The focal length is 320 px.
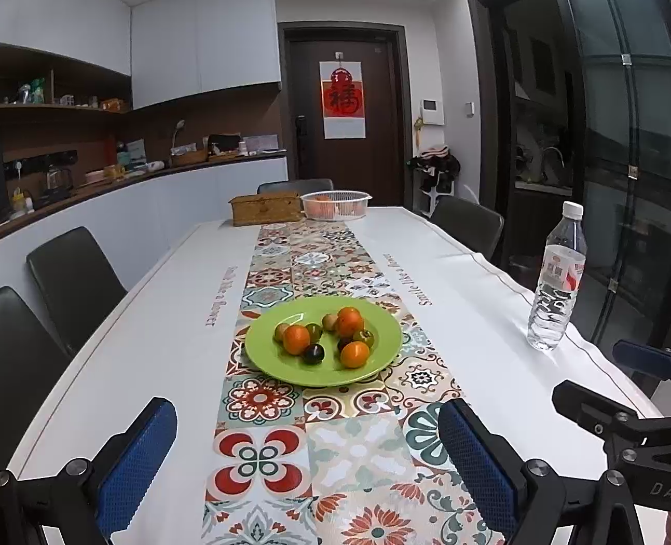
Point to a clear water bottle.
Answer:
(556, 279)

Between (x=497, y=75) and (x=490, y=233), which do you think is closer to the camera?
(x=490, y=233)

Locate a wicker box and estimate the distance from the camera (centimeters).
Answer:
(265, 207), 111.7 centimeters

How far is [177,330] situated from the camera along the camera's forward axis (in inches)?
18.92

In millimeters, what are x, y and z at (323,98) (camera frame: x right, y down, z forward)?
(-65, -1367, 2243)

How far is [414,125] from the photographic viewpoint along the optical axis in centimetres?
224.2

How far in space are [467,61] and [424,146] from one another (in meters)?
0.80

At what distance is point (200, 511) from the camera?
20.0 cm

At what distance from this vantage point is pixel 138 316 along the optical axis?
52.5 cm

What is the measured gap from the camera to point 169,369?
0.39m

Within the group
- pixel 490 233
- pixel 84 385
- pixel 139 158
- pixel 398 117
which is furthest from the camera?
pixel 398 117

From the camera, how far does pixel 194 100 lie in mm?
1800

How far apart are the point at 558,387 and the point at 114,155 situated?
2637 millimetres

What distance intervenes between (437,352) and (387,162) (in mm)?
2340

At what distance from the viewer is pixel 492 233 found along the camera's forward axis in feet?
2.52

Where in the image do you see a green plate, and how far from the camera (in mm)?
[379, 362], 370 mm

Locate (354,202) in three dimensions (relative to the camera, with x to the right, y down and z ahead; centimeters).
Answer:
(6.9, -25.2, 112.4)

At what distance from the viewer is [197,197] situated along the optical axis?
1.93 m

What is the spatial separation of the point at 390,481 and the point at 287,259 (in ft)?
1.95
